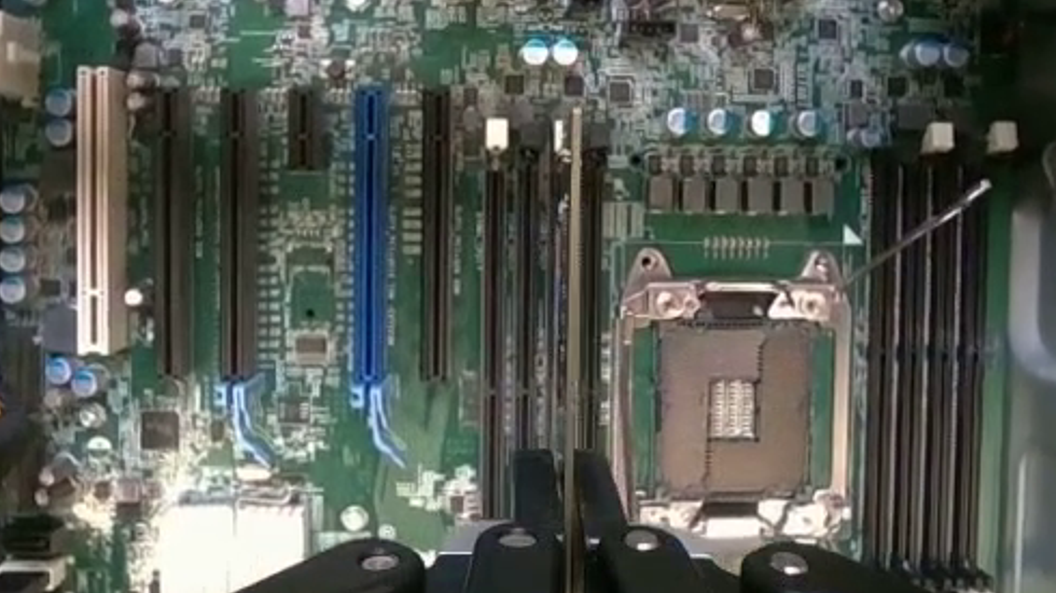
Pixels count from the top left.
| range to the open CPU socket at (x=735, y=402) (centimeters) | 27 |
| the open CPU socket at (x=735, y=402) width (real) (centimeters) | 8 |
